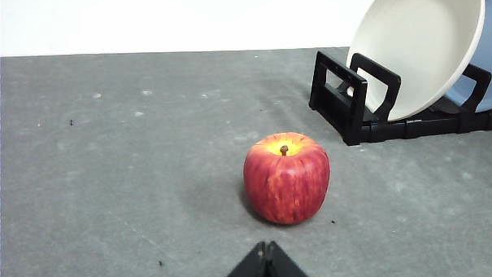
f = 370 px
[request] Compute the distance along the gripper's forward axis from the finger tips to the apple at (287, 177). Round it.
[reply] 6 inches
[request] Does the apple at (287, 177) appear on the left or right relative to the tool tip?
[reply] right
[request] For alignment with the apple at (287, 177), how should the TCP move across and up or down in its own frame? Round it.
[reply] 1 inch right / 1 inch down
